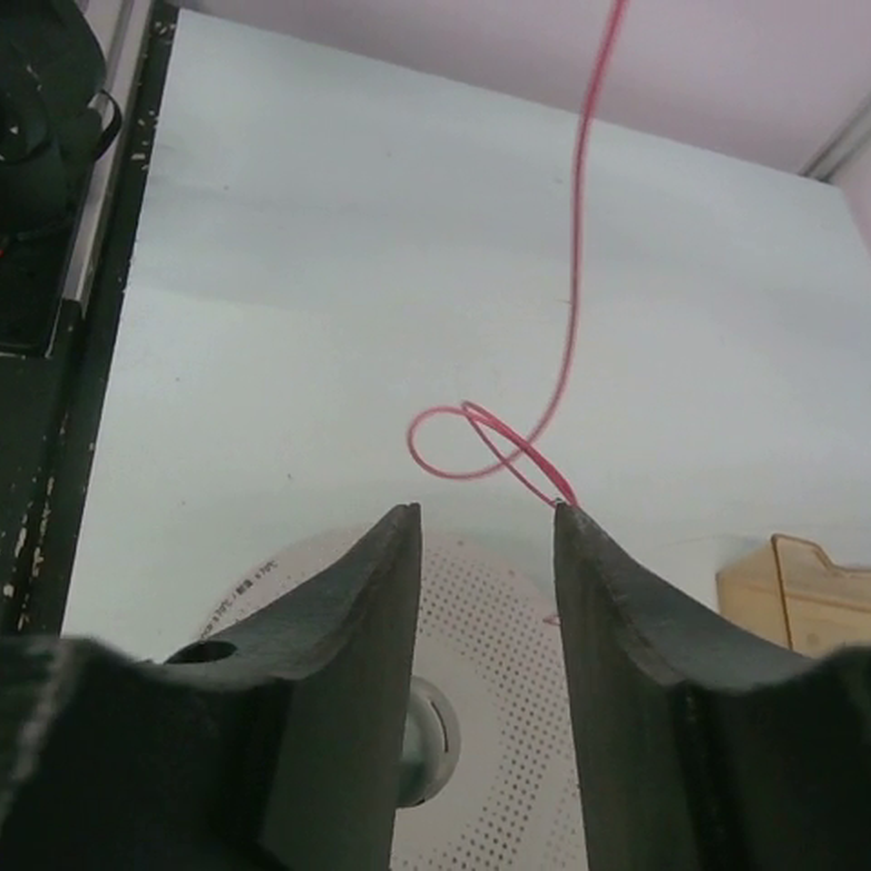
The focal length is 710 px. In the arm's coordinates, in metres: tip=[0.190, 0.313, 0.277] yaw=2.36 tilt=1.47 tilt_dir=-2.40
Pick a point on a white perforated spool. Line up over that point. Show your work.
White perforated spool: at (489, 648)
Spot straight below the gripper: (299, 737)
Error right in the image ≈ 0.074 m
Error up in the image ≈ 0.033 m
Image right, in the arm's axes = (cos(yaw), sin(yaw)) = (cos(2.36), sin(2.36)) = (-0.710, 0.704)
Image up, in the arm's axes = (-sin(yaw), cos(yaw)) = (-0.704, -0.710)
Move = error right × image right + error up × image up = 0.074 × (-0.710, 0.704) + 0.033 × (-0.704, -0.710) = (-0.076, 0.029) m
New position = tip + move = (0.190, 0.313) + (-0.076, 0.029) = (0.114, 0.342) m
Length of the move = √((-0.076)² + 0.029²) = 0.081 m
Already lined up (within 0.02 m)? 0.081 ≥ 0.02, so no
